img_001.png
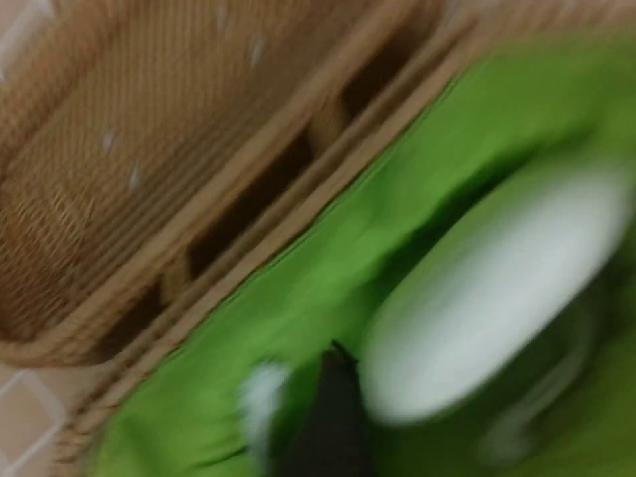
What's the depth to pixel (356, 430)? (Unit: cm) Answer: 8.3 centimeters
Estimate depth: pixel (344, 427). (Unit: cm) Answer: 8.3 centimeters
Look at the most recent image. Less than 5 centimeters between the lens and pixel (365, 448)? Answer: no
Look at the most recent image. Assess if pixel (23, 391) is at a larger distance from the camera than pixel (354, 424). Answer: yes
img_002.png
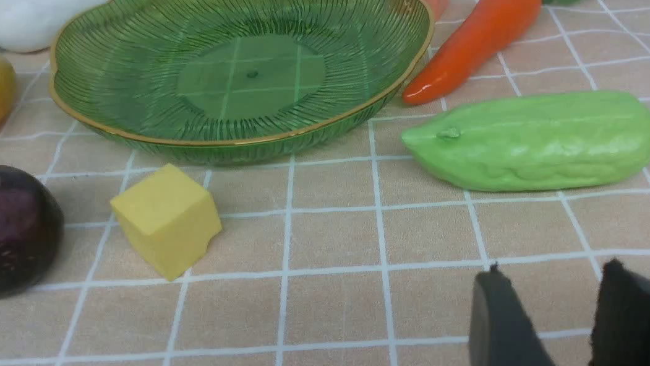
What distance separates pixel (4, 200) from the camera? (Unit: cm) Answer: 25.4 centimeters
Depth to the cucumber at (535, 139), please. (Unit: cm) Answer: 27.3 centimeters
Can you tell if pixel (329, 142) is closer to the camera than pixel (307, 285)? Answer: no
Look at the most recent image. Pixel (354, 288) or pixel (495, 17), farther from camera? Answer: pixel (495, 17)
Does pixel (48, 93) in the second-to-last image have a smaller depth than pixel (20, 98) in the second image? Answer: yes
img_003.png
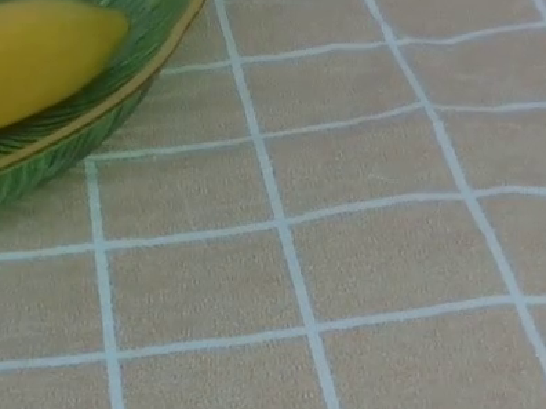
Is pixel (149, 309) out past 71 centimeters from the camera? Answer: no
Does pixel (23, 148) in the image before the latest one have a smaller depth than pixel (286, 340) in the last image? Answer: no
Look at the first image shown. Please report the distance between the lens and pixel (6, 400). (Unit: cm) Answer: 35.7 centimeters
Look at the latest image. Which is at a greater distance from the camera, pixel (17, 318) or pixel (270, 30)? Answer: pixel (270, 30)
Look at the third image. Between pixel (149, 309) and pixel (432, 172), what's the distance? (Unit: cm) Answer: 9.1 centimeters
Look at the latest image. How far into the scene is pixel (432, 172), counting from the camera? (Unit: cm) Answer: 35.2 centimeters
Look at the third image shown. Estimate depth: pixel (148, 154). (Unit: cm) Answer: 35.7 centimeters
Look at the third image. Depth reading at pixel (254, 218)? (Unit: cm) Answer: 33.6 centimeters
